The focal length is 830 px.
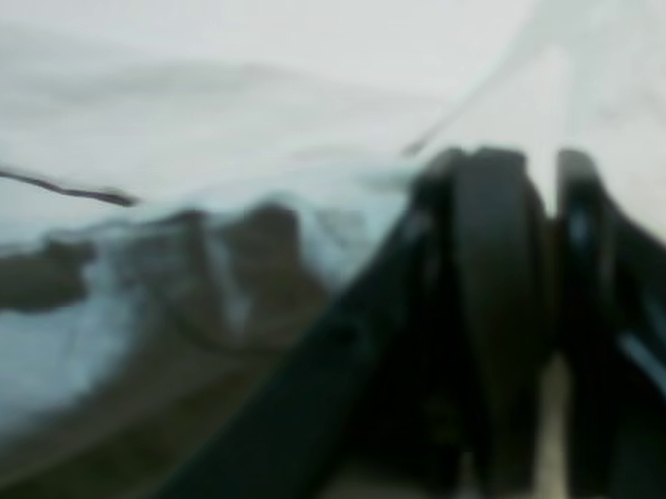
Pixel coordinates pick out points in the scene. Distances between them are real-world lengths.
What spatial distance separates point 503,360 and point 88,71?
0.319 metres

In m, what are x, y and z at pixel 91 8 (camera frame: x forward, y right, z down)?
(0.402, -0.100, -0.105)

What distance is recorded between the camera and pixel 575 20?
1.204 ft

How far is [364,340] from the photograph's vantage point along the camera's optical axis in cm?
8.4

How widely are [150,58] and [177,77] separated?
17 mm

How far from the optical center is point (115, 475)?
0.826 ft

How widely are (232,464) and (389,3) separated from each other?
0.342 meters

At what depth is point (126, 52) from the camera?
0.385m

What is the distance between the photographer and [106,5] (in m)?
0.402

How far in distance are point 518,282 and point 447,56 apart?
0.281 metres

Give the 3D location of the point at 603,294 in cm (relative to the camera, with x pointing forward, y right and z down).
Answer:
(8.9, 3.0, 0.5)

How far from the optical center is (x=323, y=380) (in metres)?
0.079

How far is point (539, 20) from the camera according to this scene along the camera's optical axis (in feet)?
1.212

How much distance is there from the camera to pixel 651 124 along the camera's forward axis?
267 mm

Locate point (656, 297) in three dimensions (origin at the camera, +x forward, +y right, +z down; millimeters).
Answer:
(80, 33, 5)

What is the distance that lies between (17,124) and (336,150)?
12.6cm

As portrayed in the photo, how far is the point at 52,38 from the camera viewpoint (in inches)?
15.52
